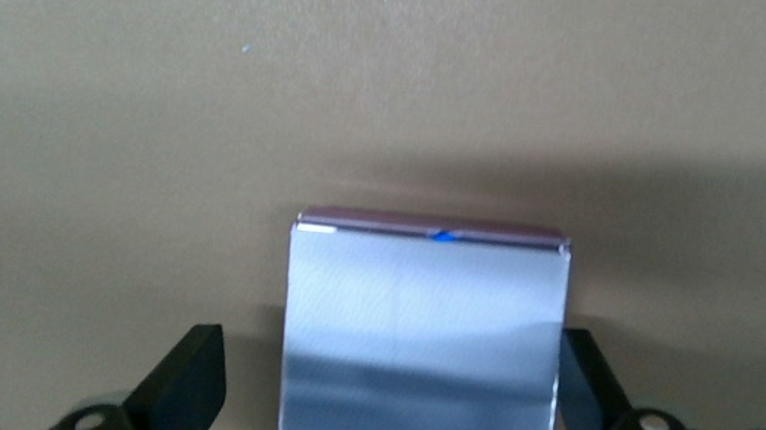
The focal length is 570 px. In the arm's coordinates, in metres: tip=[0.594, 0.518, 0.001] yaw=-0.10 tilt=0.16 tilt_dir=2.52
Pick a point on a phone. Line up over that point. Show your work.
Phone: at (426, 346)
Spot straight below the gripper: (397, 341)
Error right in the picture ~ 0.010 m
Error up in the picture ~ 0.003 m
Picture right, in the arm's axes = (cos(yaw), sin(yaw)) = (cos(-0.10), sin(-0.10)) = (0.995, -0.100)
Picture up, in the arm's axes = (-sin(yaw), cos(yaw)) = (0.100, 0.995)
Move = error right * picture right + error up * picture up = 0.010 * (0.995, -0.100) + 0.003 * (0.100, 0.995) = (0.010, 0.002) m
New position = tip + move = (0.594, 0.518) + (0.010, 0.002) = (0.604, 0.520) m
Distance to move = sqrt(0.010**2 + 0.002**2) = 0.010 m
Lined up before the move (within 0.02 m)? 0.010 < 0.02, so yes
